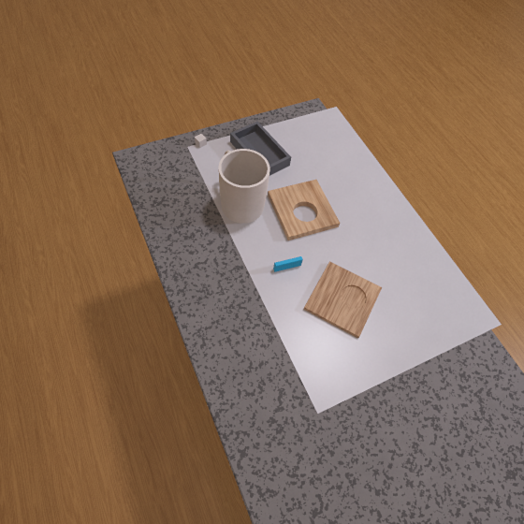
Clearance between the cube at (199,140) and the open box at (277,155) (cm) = 5.3
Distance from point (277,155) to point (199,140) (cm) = 17.3
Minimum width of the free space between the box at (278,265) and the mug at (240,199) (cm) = 11.2
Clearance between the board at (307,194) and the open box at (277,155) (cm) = 4.3
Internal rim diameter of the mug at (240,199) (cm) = 8.4
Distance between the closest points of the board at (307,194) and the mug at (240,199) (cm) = 1.4
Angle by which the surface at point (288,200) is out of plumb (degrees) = 90
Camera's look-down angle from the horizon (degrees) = 60
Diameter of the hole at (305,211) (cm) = 5.0
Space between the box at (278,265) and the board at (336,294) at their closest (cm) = 4.3
